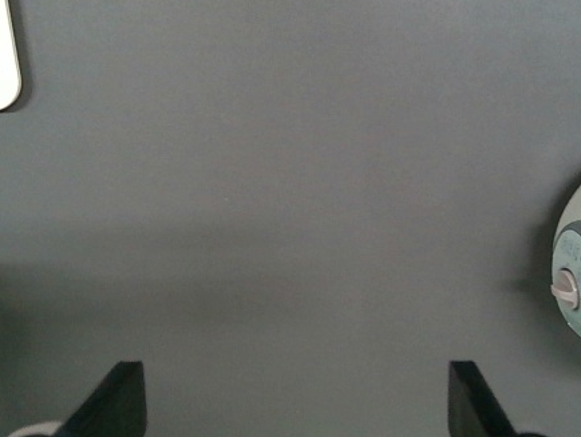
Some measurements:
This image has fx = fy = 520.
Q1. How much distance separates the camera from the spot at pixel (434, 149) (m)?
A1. ~0.550 m

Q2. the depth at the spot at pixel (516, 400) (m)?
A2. ~0.621 m

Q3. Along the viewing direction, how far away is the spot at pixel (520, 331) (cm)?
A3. ~59.7 cm

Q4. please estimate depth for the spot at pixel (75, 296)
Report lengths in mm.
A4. ~641 mm

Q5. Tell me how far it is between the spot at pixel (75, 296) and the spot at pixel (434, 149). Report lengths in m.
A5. ~0.455 m

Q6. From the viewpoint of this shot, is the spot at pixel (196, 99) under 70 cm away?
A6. yes

